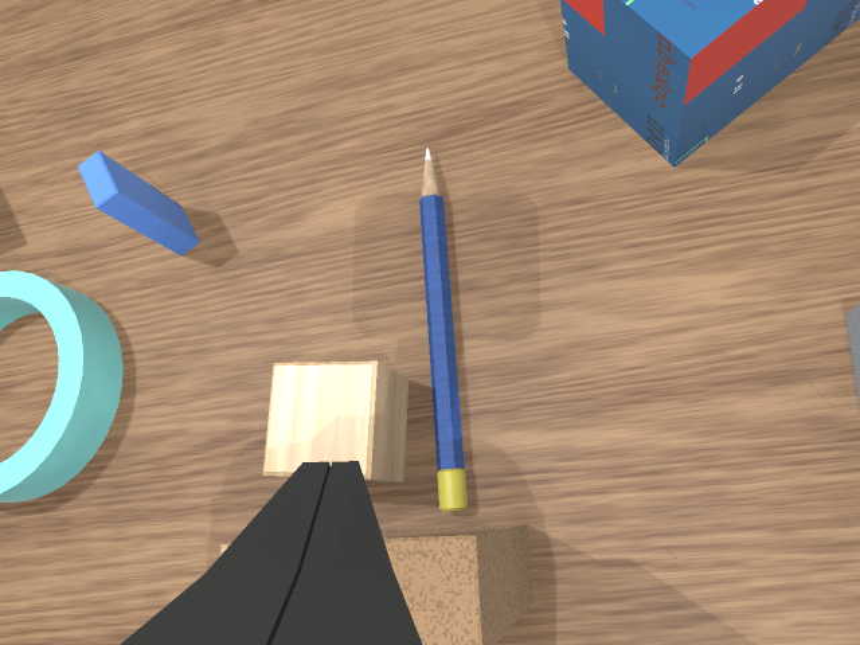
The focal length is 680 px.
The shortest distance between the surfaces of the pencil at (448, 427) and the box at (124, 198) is 0.105 meters.
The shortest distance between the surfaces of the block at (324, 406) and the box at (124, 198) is 0.090 meters.
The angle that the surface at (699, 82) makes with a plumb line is 0°.
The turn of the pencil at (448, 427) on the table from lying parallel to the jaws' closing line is 88°.
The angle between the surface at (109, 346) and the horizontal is 90°.
